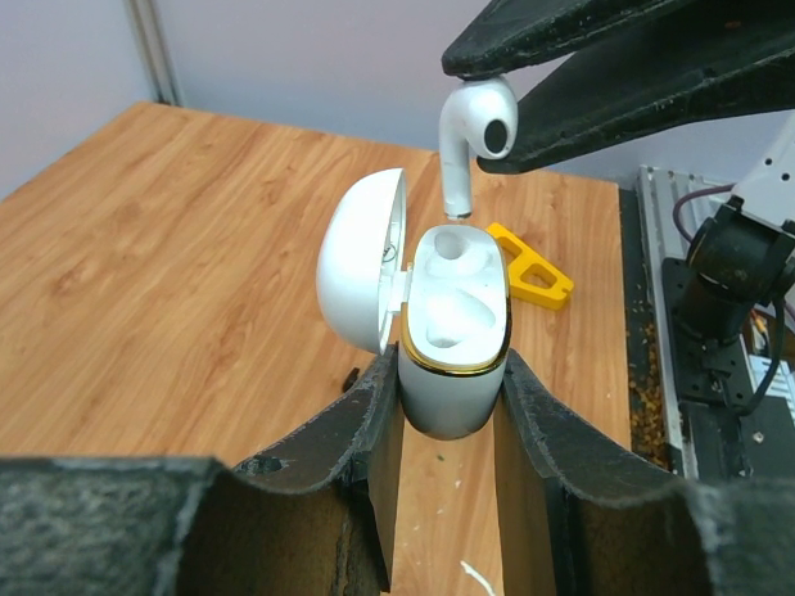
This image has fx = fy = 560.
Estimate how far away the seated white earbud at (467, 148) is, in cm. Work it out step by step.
Real size ≈ 1.4 cm
Edge pixels: (439, 148), (510, 148)
Apparent size = 510 − 439 = 71 px
Depth = focal length × real size / apparent size = 560 × 1.4 / 71 = 11.0 cm
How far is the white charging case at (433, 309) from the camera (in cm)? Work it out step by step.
Real size ≈ 5.0 cm
Edge pixels: (341, 199), (499, 387)
Apparent size = √((499 − 341)² + (387 − 199)²) = 246 px
Depth = focal length × real size / apparent size = 560 × 5.0 / 246 = 11.4 cm
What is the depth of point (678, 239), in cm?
68.7
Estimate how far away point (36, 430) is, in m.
0.429
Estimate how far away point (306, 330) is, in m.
0.526
